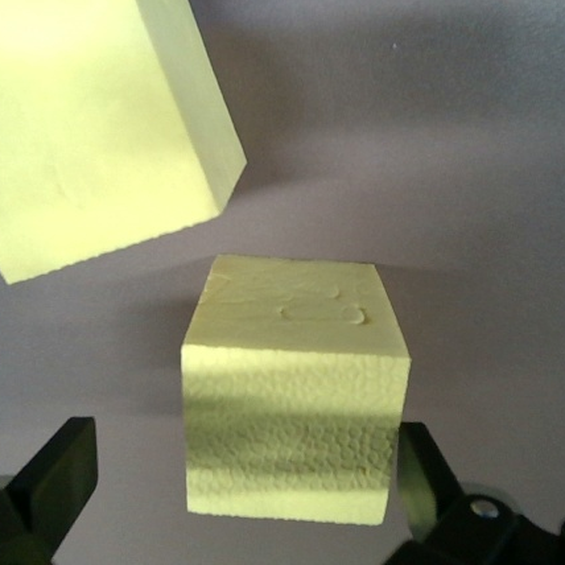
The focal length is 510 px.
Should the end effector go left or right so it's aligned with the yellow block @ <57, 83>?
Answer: Left
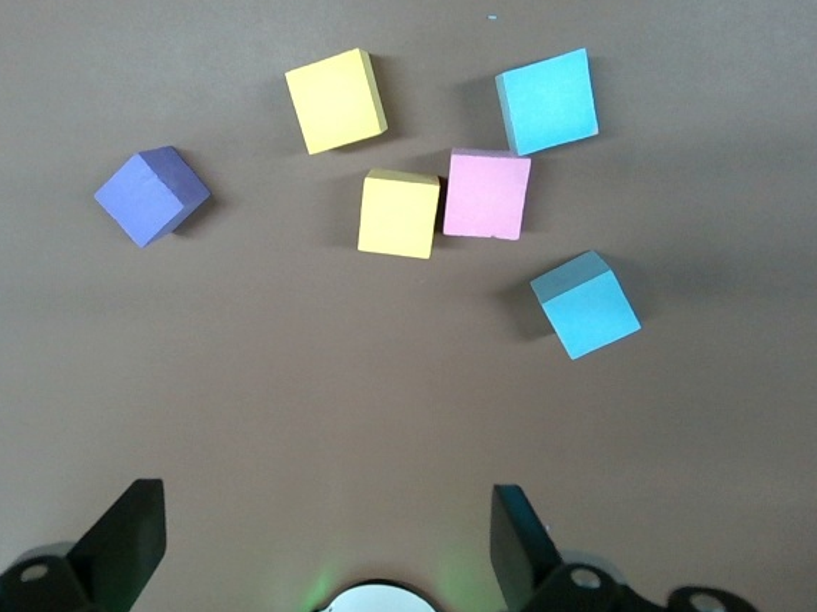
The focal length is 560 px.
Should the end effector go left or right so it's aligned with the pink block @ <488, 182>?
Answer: Right
